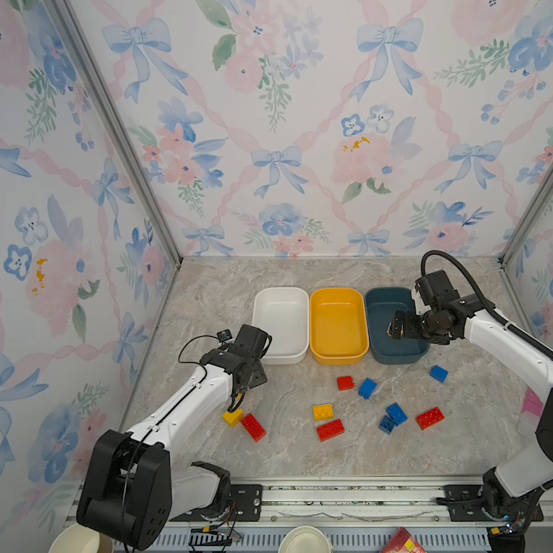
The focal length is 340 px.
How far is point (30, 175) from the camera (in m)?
0.627
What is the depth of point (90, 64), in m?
0.769
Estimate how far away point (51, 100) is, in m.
0.692
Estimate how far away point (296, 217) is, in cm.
113.9
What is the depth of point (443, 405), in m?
0.901
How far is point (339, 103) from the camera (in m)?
0.872
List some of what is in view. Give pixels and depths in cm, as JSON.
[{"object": "yellow plastic container", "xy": [339, 320], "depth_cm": 106.4}, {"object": "red lego brick", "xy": [435, 416], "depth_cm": 86.2}, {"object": "small dark blue lego", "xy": [387, 424], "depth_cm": 84.8}, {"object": "small red lego brick", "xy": [344, 383], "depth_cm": 93.7}, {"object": "red lego brick", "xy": [252, 425], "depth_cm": 84.5}, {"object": "long red lego", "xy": [326, 432], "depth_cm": 83.9}]
